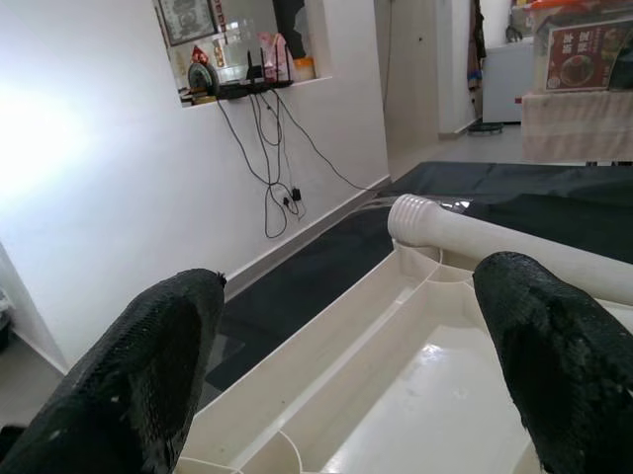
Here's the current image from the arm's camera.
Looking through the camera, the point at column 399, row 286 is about 39.7 centimetres away.
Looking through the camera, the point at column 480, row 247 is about 37.6 centimetres away.
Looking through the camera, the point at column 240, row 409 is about 26.7 centimetres away.
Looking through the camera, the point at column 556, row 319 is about 6.9 centimetres away.
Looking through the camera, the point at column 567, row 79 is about 121.4 centimetres away.
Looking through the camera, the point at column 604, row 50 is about 113.4 centimetres away.
